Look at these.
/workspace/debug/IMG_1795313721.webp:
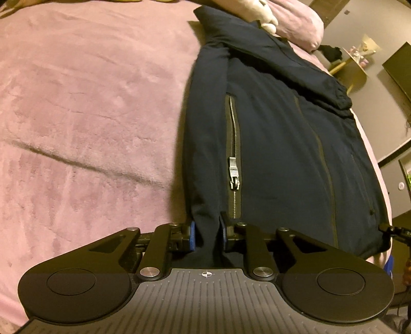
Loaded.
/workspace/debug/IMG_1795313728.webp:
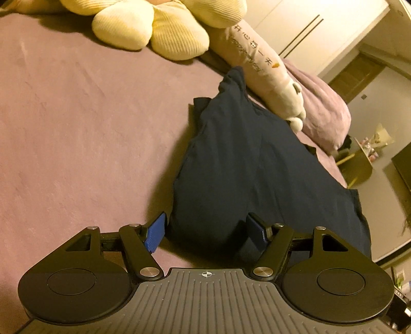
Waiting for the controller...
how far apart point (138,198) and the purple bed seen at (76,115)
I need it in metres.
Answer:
0.119 m
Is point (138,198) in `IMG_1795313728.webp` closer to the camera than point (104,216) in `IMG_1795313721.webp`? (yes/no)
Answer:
no
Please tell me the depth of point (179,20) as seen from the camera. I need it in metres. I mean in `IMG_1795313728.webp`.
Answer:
0.353 m
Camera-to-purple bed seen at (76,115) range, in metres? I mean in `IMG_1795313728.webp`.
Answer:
0.173 m
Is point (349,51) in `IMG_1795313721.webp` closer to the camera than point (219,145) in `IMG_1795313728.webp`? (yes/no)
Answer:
no
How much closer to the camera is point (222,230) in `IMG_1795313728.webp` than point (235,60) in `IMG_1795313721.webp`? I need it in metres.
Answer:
0.159 m
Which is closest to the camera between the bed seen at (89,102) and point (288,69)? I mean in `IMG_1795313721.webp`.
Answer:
the bed seen at (89,102)
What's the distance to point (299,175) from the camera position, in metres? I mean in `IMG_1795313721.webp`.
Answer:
0.226 m
